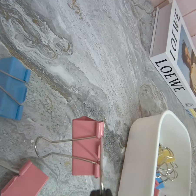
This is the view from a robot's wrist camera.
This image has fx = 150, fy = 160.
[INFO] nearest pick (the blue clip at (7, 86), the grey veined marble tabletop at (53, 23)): the blue clip
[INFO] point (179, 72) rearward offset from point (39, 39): 20 cm
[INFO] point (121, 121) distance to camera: 26 cm
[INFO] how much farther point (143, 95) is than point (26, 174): 18 cm
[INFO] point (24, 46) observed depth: 16 cm
